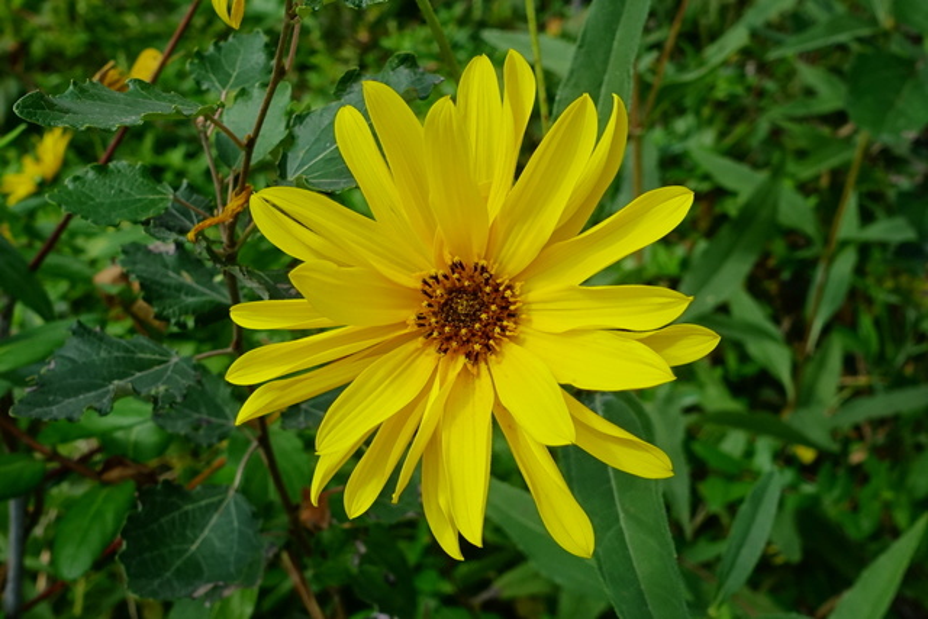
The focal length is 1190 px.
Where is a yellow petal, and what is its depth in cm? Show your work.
Position in the image: (469, 450)
Edges: (467, 539), (470, 371)
Size in pixels = √((470 - 467)² + (539 - 371)²) = 168 px
Physical size ≈ 2.7 cm
Distance = focal length × physical size / size in pixels = 1190 × 2.7 / 168 = 19.1 cm
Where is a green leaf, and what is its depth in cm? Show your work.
Position in the image: (106, 106)
Edges: (13, 107), (215, 106)
Size in pixels = √((215 - 13)² + (107 - 106)²) = 202 px
Physical size ≈ 3.0 cm
Distance = focal length × physical size / size in pixels = 1190 × 3.0 / 202 = 17.7 cm
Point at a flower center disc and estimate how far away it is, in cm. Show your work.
Position in the image: (467, 310)
Edges: (422, 308), (518, 313)
Size in pixels = √((518 - 422)² + (313 - 308)²) = 96 px
Physical size ≈ 1.7 cm
Distance = focal length × physical size / size in pixels = 1190 × 1.7 / 96 = 21.1 cm
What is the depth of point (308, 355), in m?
0.188
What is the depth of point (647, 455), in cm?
18.6
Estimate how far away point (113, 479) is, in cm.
24.0
